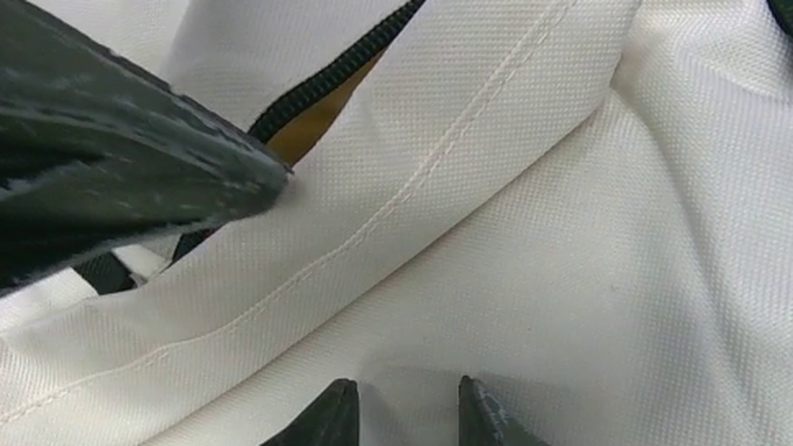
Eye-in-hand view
<question>Is the cream fabric located at (587,200) positioned to the left or right of the gripper in this frame?</question>
<answer>right</answer>
<question>What's the forward offset of the cream fabric located at (587,200) from the fingertips along the tool axis? I need it in inches. Digits only.</question>
<answer>0.9</answer>
